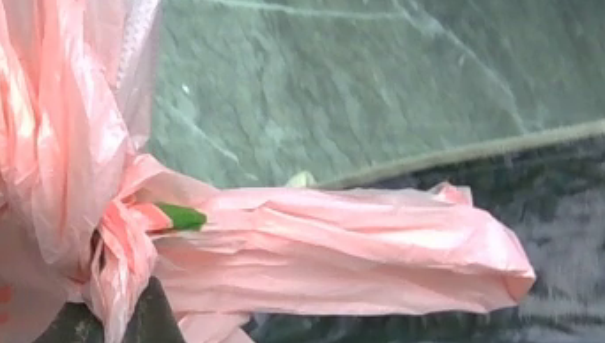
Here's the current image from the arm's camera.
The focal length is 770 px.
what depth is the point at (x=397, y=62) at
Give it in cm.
48.1 cm

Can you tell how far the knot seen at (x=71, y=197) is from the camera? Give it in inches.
4.3 in

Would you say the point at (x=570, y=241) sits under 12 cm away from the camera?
No

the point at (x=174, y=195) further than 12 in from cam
No

